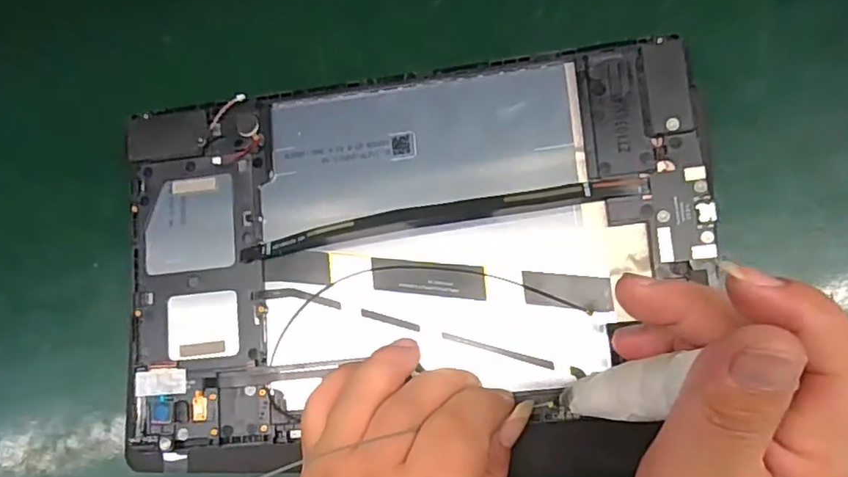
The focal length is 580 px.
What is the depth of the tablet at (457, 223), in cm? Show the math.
Edges: (131, 296), (716, 201)
Physical size ≈ 24.3 cm
Size in pixels = √((716 - 131)² + (296 - 201)²) = 593 px
Distance from the camera = focal length · physical size / size in pixels = 580 · 24.3 / 593 = 23.8 cm
